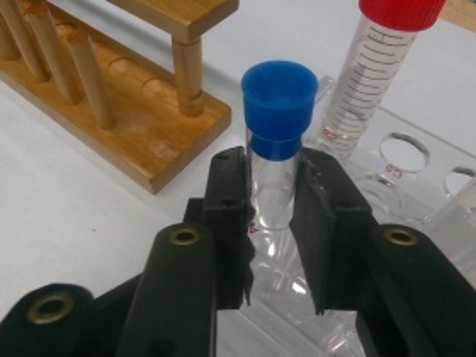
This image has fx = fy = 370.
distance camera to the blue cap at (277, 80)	7 centimeters
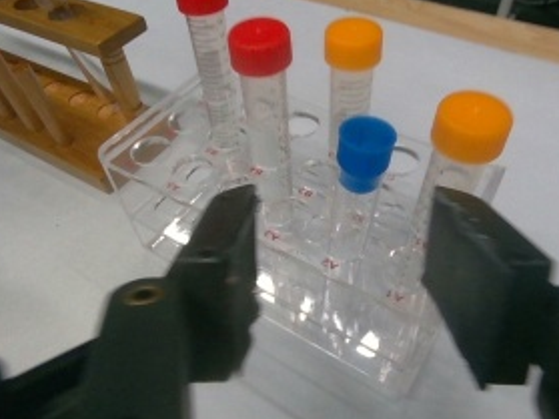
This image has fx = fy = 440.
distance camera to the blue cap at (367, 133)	12 centimeters
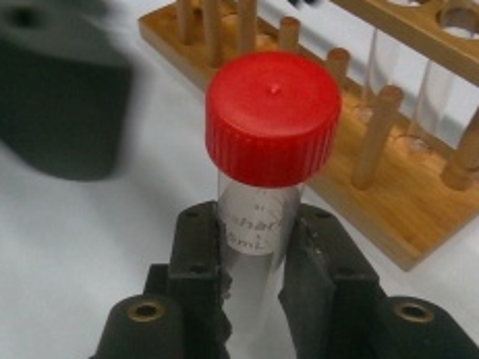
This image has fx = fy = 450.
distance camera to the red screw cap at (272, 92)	6 centimeters
